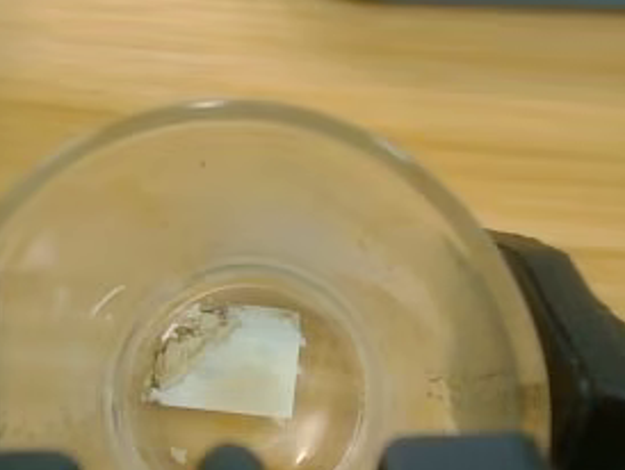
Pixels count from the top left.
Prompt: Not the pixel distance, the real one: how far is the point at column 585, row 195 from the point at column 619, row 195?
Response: 0.8 cm.

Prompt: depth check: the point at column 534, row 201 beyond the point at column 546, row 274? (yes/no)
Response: Yes.

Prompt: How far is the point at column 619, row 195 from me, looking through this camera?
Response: 17.2 cm.

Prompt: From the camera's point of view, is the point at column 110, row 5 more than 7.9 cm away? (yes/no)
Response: Yes.

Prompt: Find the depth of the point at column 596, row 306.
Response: 9.8 cm.

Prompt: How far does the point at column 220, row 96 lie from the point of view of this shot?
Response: 17.3 cm.

